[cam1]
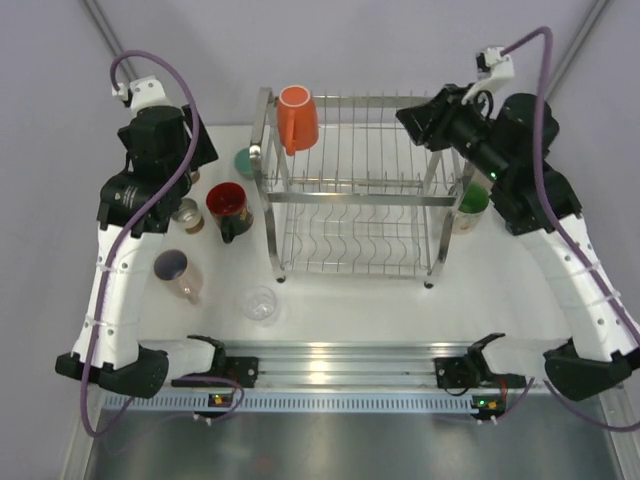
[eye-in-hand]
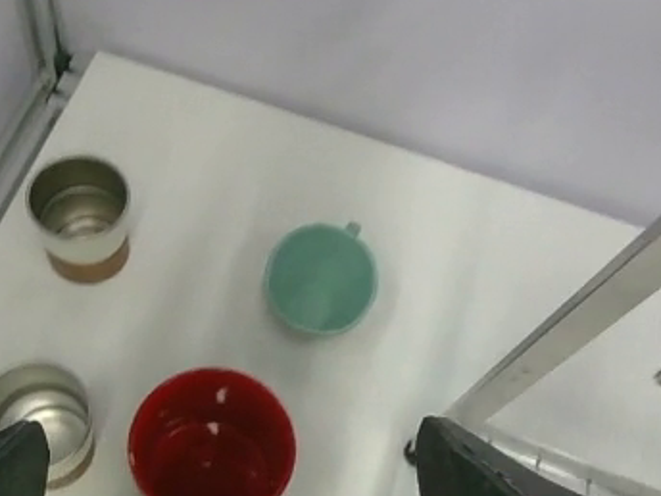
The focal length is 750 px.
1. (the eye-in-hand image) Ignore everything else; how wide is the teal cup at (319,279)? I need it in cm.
Around 8.8 cm, I'd say.
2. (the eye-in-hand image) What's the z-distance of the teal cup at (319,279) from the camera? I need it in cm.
The camera is 62.1 cm from the teal cup at (319,279).
